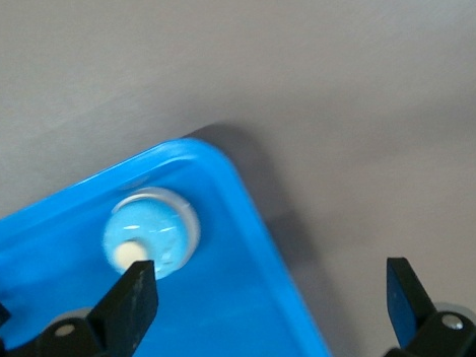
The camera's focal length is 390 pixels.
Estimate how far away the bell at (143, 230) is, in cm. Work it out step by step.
True span: about 6.4 cm
Endpoints: (106, 225), (199, 238)
Apparent span = sqrt((199 - 106)^2 + (238 - 225)^2) = 94 px
Distance = focal length * true span / apparent span = 390 * 6.4 / 94 = 26.6 cm
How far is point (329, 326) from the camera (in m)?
0.301
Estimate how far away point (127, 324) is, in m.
0.123
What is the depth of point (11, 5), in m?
0.277
